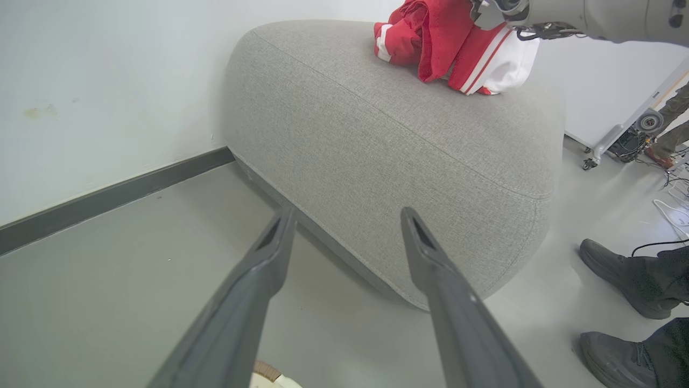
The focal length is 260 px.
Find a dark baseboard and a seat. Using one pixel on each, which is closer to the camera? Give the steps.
Dark baseboard: pixel (107, 199), depth ≈ 47.5 cm
Seat: pixel (377, 140), depth ≈ 33.9 cm
Comparison: 33.9 < 47.5
Answer: seat
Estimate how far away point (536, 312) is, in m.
0.615
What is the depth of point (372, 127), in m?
0.339
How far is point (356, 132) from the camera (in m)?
0.348
